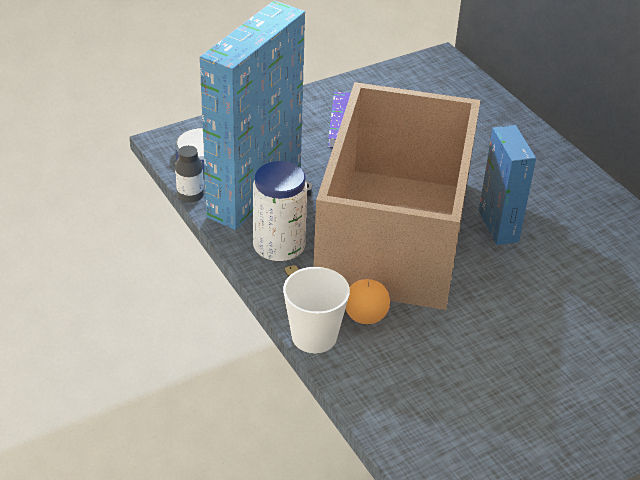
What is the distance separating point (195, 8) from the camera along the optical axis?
12.070 ft

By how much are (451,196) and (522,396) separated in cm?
42.5

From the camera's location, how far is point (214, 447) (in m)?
2.35

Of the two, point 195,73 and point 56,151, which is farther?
point 195,73

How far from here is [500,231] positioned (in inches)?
68.18

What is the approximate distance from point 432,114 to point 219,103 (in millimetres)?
359

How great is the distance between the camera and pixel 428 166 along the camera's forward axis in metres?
1.84

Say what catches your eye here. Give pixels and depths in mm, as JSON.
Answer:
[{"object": "box", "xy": [251, 107], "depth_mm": 1647}, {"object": "cup", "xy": [315, 297], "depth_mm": 1588}]

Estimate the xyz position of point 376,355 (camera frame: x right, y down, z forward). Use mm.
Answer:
(79, 162, 1569)

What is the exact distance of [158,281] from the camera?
271.4 cm

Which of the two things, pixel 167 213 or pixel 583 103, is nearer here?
pixel 583 103

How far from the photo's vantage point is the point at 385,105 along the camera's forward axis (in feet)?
5.83

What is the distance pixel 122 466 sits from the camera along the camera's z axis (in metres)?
2.30

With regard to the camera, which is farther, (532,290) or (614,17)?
(614,17)

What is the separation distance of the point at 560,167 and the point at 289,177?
52.8 cm

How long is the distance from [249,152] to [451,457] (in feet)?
1.83

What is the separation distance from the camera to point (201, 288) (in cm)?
270.1

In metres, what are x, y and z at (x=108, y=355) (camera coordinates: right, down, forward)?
(-0.478, 0.261, 2.530)
